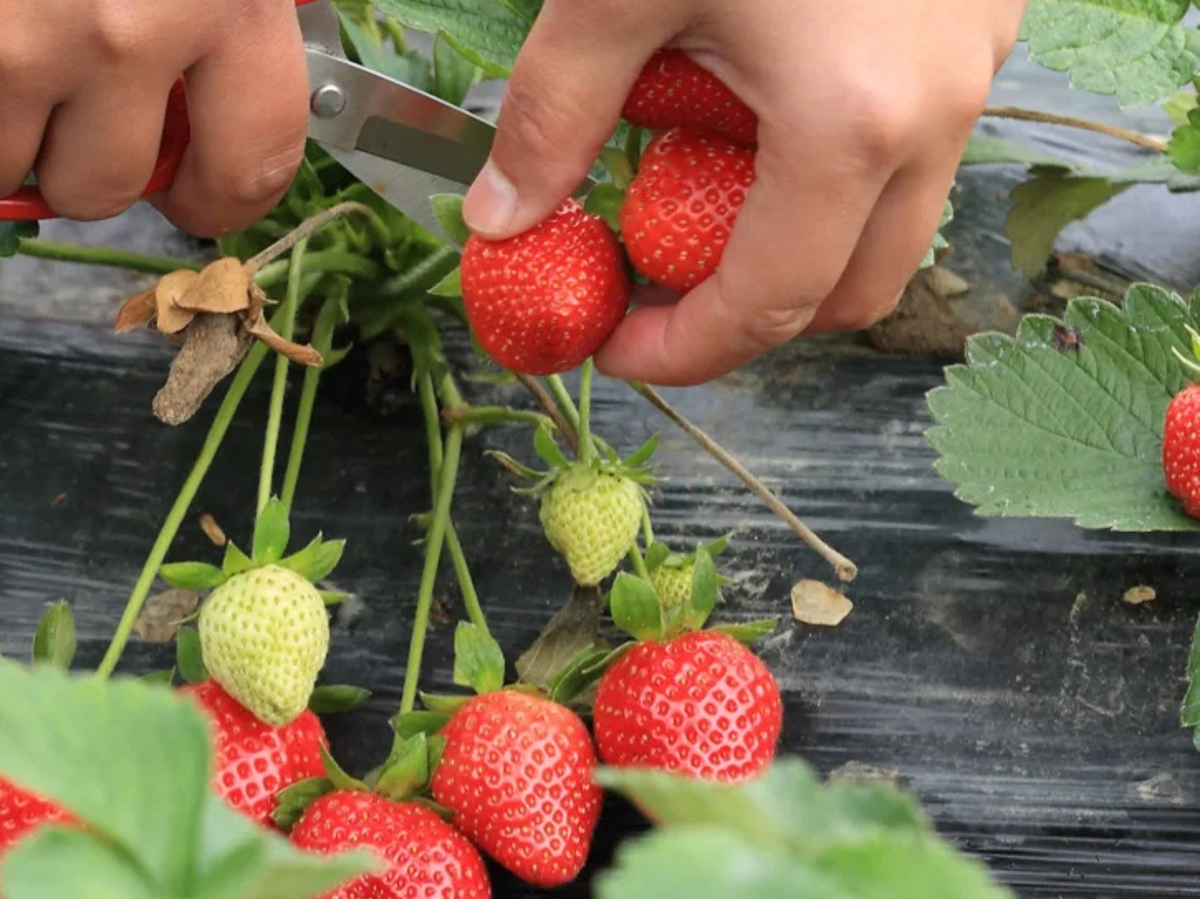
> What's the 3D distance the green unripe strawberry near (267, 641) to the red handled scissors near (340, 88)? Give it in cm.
11.9 centimeters.
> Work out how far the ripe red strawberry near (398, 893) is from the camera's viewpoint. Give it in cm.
58.1 centimeters.
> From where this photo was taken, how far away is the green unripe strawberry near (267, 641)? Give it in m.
0.597 meters.
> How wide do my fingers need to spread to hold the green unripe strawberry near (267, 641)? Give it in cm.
2.7 centimeters.
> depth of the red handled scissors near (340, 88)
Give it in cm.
62.0 centimeters.
